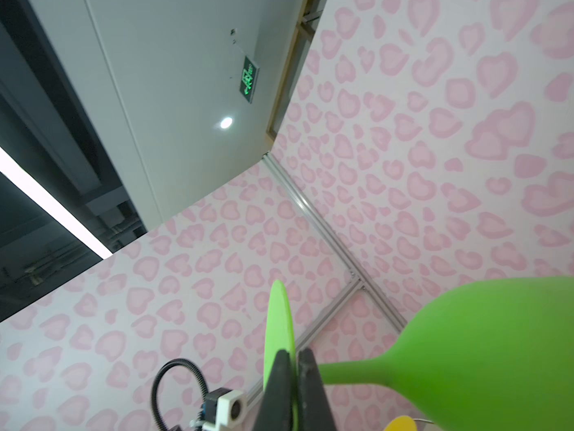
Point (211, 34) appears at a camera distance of 183.9 centimetres.
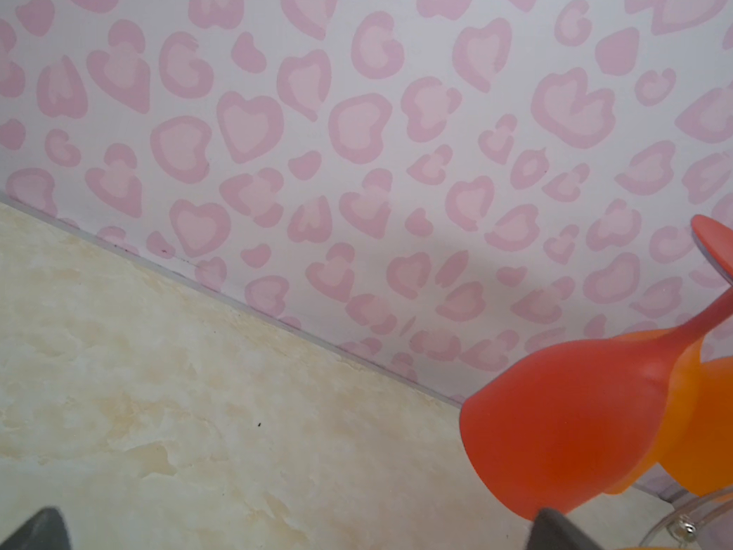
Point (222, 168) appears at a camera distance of 51.2 centimetres.
